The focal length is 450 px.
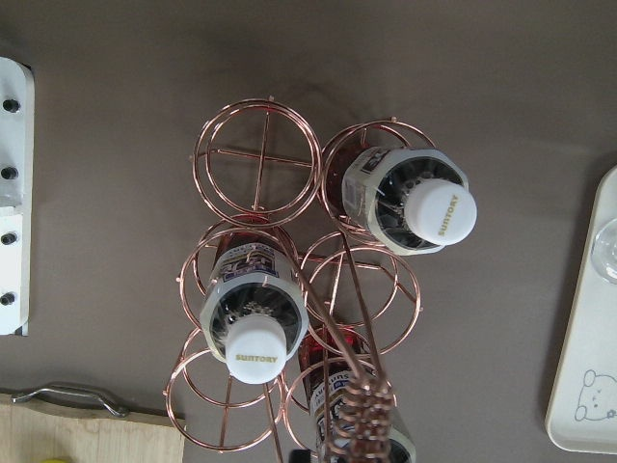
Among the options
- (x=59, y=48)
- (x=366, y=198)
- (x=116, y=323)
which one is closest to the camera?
(x=366, y=198)

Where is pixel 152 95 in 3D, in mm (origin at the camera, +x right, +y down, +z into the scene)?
(-140, -124, 401)

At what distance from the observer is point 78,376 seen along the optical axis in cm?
45.4

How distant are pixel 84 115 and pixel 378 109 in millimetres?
265

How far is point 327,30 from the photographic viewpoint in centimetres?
39.2

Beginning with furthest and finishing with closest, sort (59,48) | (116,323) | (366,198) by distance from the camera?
(116,323)
(59,48)
(366,198)

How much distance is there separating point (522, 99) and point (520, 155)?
1.97 inches

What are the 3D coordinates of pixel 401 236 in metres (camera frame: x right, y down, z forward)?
(0.051, 0.001, 0.247)

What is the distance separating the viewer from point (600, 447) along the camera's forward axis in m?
0.48

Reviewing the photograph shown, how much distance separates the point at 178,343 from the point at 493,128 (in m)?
0.36

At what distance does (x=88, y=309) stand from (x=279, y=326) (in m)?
0.30

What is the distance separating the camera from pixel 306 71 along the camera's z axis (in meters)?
0.40

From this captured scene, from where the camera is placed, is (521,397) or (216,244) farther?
(521,397)

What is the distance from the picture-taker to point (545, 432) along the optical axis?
1.561ft

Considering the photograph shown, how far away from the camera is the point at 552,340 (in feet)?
1.49

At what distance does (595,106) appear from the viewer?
408mm

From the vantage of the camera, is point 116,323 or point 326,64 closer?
point 326,64

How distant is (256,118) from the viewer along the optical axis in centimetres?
40.6

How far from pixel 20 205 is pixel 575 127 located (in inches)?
20.20

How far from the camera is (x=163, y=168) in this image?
1.358 ft

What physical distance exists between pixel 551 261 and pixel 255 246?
0.985ft

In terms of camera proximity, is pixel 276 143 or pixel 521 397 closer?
pixel 276 143

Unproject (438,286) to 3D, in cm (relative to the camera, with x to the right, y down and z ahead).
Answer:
(12.7, 5.2, 44.1)
